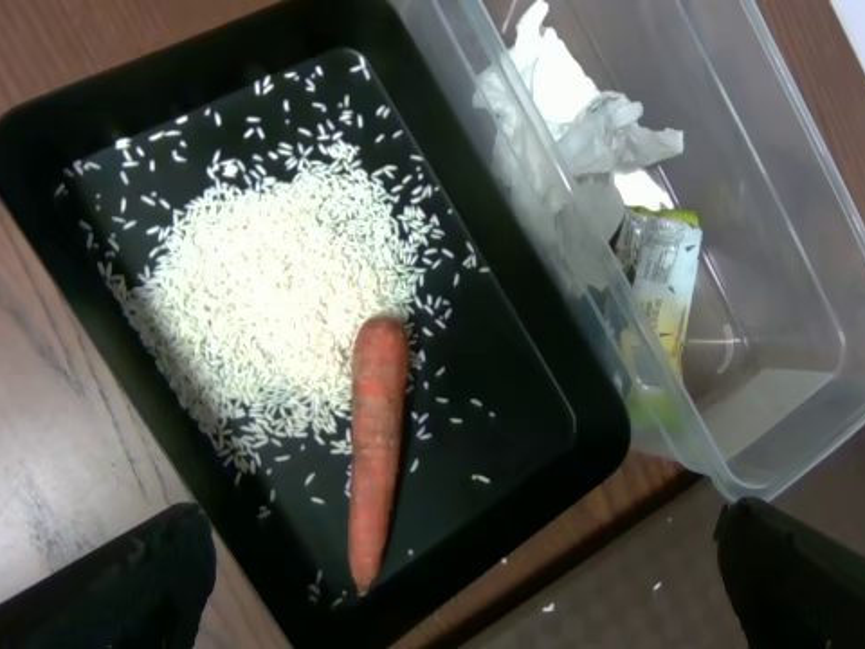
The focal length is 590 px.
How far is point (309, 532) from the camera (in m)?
0.28
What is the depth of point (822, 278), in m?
0.30
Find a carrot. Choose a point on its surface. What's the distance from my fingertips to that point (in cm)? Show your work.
Where the fingertips would meet: at (456, 532), depth ≈ 9.5 cm
Carrot: at (379, 345), depth ≈ 27.4 cm
Ahead = object depth − fingertip depth = 27.4 − 9.5 = 17.9 cm
Right of the fingertips ≈ -3.8 cm
Down from the fingertips ≈ -2.4 cm
Distance = √(ahead² + right² + down²) = √(17.9² + (-3.8)² + (-2.4)²) = 18.5 cm
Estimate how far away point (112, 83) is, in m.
0.24
